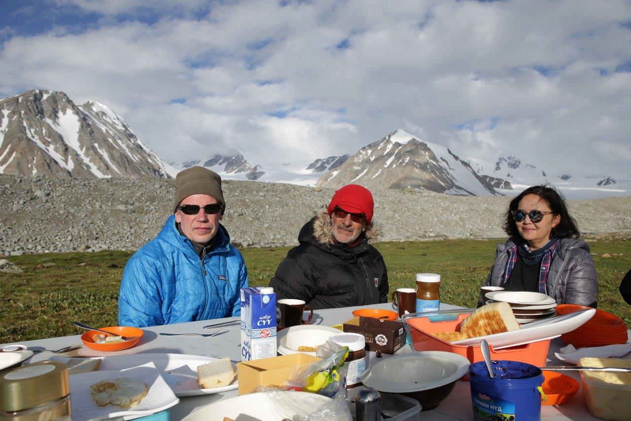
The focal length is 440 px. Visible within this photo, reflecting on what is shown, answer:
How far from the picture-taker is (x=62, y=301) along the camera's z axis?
39.1ft

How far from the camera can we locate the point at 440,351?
2.41 m

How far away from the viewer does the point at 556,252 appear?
512 cm

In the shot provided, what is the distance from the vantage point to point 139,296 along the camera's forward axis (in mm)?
4273

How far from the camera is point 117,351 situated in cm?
306

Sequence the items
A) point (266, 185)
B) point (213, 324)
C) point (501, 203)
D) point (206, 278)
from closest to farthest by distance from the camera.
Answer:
point (213, 324) < point (206, 278) < point (266, 185) < point (501, 203)

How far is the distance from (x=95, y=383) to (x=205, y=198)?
9.32 ft

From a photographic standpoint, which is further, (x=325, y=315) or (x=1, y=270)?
(x=1, y=270)

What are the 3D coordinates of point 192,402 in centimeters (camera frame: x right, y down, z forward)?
(-61, 96, 217)

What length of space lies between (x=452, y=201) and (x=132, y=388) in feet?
186

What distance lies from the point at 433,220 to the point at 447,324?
4574 cm

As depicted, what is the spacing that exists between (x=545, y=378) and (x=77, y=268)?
2159 cm

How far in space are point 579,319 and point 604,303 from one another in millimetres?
11535

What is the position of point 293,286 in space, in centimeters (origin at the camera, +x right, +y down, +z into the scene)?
(-26, 88, 511)

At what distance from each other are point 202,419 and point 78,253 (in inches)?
1121

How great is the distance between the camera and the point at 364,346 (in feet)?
7.50

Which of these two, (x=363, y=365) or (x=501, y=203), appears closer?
(x=363, y=365)

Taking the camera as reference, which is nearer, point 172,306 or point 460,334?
point 460,334

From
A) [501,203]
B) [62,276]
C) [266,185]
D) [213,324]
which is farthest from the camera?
[501,203]

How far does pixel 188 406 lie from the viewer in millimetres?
2127

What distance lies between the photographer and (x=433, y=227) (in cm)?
4550

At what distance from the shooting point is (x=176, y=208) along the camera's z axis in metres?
4.78

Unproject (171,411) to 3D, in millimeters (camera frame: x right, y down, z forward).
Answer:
(-692, 967, 2104)
